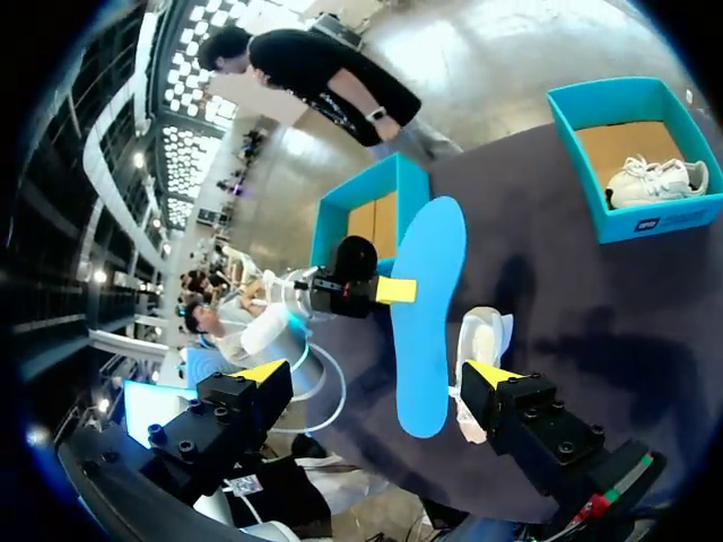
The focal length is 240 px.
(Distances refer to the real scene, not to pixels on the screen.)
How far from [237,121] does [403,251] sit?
7.647m

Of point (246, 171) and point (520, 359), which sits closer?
point (520, 359)

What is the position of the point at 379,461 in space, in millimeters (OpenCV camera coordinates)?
(5, 569, 577)

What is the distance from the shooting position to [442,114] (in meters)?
1.665

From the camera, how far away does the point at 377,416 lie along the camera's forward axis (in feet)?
2.040

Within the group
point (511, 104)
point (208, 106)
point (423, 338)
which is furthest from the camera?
point (208, 106)

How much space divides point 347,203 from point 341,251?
0.567 m

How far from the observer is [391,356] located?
2.077 ft

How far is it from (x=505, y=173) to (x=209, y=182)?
24.853ft

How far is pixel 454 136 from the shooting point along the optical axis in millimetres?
1544

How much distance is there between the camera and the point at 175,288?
4.859m

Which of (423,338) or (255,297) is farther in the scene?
(255,297)

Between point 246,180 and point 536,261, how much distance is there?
25.202 feet

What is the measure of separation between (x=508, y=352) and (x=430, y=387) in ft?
0.996

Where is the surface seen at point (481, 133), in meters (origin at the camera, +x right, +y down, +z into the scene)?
(0.756, -1.044, 1.376)

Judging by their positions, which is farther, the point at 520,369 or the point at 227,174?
the point at 227,174

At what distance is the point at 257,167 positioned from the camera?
18.671 ft

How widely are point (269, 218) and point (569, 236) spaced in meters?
4.594

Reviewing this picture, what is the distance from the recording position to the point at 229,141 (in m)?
5.148

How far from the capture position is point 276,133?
5419 mm

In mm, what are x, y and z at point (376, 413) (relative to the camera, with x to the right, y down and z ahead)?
(-2, 405, 626)

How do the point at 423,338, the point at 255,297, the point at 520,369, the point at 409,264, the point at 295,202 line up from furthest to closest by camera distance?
1. the point at 295,202
2. the point at 255,297
3. the point at 520,369
4. the point at 409,264
5. the point at 423,338

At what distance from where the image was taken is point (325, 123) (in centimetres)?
338.2
